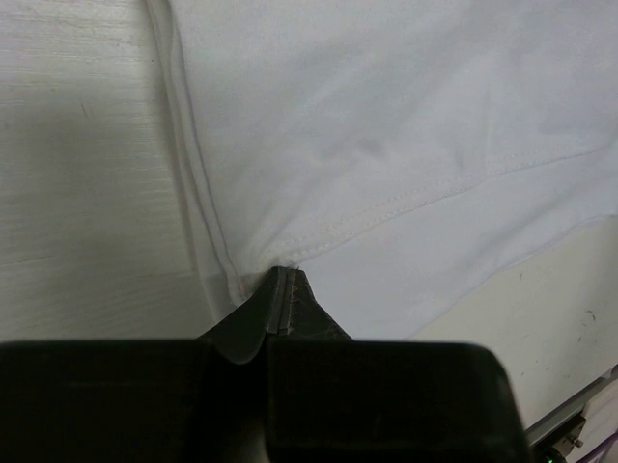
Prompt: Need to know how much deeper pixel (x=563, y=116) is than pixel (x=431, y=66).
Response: 6.2 centimeters.

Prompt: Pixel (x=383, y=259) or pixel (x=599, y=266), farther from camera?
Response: Pixel (x=599, y=266).

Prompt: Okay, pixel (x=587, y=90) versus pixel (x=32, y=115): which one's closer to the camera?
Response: Pixel (x=32, y=115).

